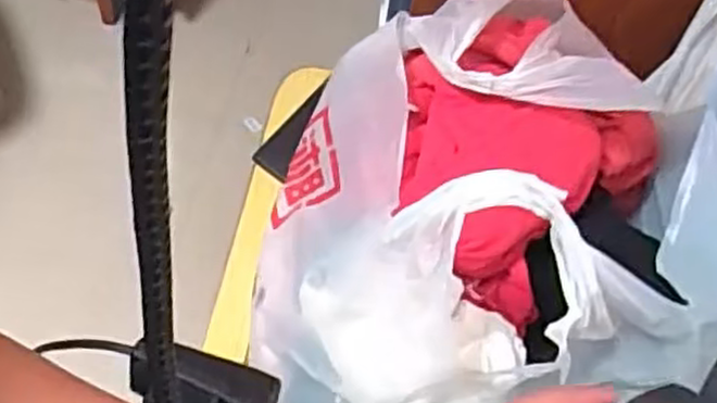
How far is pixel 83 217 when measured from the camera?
1633 millimetres

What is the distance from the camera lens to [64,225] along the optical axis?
1626 mm

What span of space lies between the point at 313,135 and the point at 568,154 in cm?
20.0

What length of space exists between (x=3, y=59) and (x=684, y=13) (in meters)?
1.36

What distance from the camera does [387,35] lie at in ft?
2.23

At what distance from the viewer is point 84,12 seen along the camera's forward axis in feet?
6.38

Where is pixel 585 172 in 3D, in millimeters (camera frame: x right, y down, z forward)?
(164, -23, 637)

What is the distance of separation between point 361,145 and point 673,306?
244 millimetres

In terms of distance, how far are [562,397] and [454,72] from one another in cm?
29.8

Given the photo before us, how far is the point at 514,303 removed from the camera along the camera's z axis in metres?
0.63

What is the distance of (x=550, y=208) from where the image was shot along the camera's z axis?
0.45 meters

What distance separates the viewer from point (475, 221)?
1.815 ft

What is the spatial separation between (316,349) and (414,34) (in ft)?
0.99

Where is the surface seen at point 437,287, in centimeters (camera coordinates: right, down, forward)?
(4.2, 4.9, 47.5)

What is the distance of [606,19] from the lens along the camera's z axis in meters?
0.88

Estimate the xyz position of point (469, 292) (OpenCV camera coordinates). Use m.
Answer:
(0.075, 0.064, 0.587)

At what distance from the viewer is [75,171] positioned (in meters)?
1.66

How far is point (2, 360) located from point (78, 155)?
4.620 feet
